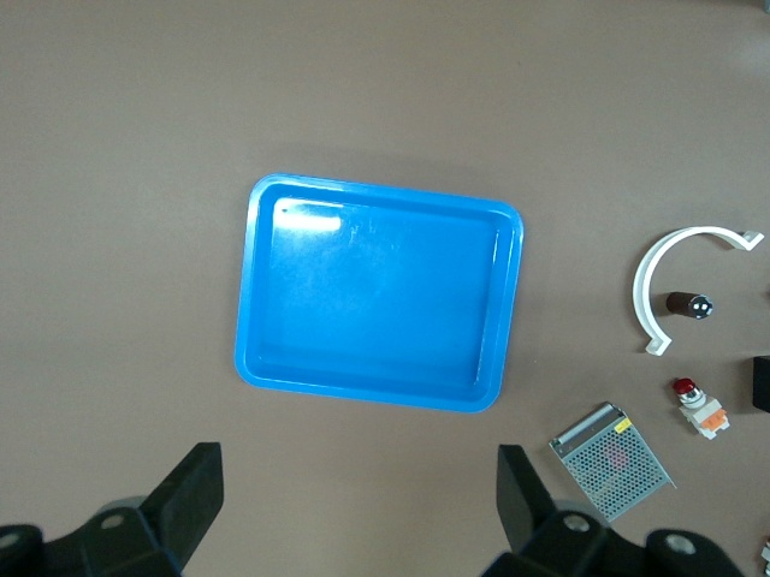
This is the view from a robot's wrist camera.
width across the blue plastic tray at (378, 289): 333 millimeters
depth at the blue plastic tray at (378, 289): 598 millimeters
